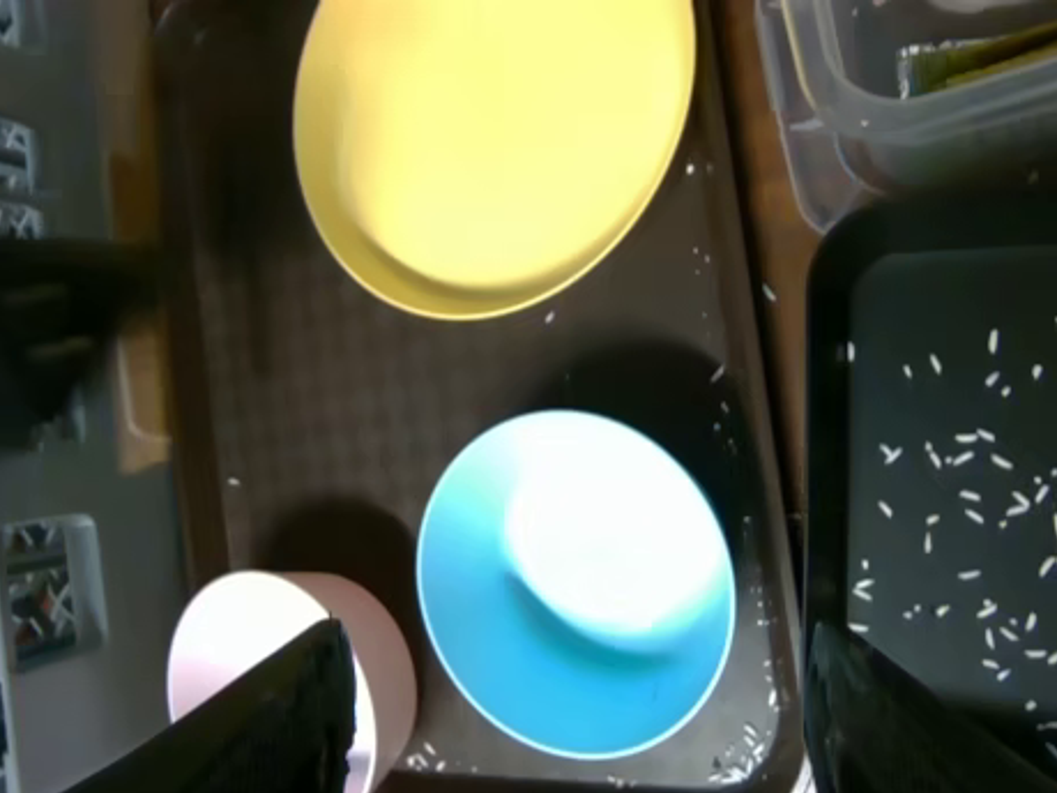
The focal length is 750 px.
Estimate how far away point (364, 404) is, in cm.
34.7
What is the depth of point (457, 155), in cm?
32.1
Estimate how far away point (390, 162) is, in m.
0.334
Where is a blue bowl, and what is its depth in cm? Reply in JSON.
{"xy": [574, 584], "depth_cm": 30.1}
